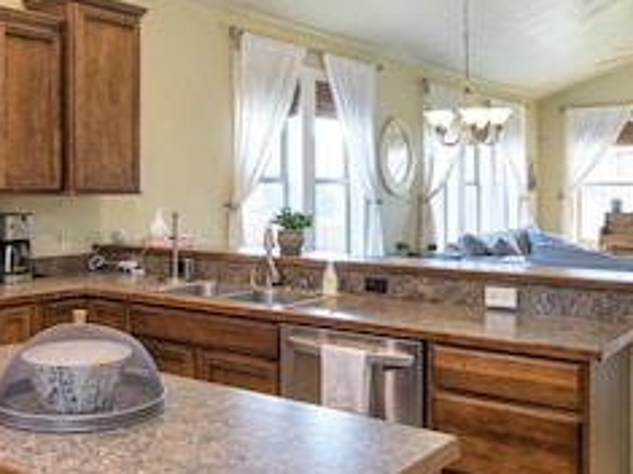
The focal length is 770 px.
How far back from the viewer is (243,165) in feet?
19.2

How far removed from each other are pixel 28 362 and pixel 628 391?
2231 millimetres

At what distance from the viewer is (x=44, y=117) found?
3980 mm

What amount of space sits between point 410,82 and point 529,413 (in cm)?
615

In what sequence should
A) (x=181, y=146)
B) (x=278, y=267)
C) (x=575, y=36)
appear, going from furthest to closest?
(x=575, y=36) → (x=181, y=146) → (x=278, y=267)

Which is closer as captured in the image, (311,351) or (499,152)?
(311,351)

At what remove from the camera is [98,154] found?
4217 mm

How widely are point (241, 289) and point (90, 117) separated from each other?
4.21 feet

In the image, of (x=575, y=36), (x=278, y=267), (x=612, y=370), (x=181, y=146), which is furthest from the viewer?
(x=575, y=36)

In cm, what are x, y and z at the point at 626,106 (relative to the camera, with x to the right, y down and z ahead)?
(413, -181, 1120)

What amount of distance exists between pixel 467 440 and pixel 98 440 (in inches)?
61.9

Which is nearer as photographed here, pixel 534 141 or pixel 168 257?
pixel 168 257

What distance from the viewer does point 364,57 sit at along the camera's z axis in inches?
294

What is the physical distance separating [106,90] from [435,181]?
5.29m

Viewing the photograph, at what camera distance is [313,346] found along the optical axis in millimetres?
3076

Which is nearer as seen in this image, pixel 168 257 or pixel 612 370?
pixel 612 370

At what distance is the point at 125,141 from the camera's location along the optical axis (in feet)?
14.4

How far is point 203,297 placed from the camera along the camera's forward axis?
139 inches

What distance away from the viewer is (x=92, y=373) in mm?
1601

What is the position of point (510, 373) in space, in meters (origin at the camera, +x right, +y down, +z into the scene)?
(0.61, 0.44, 2.68)

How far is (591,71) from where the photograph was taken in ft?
35.6

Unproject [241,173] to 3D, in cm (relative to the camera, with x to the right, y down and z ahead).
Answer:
(-60, -49, 582)

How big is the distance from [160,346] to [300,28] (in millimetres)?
3704
